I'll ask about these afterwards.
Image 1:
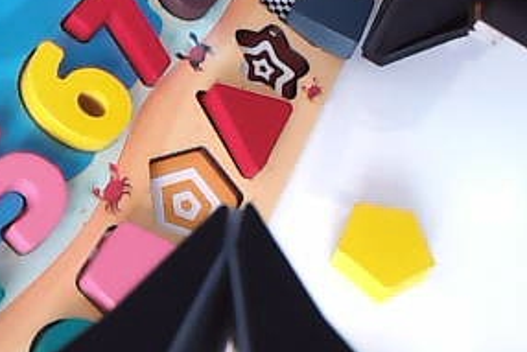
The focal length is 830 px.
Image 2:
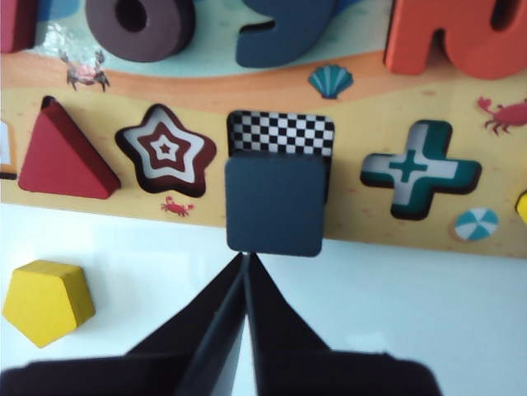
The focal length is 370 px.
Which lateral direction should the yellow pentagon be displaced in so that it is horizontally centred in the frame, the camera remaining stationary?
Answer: Right
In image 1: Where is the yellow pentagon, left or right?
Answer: Right
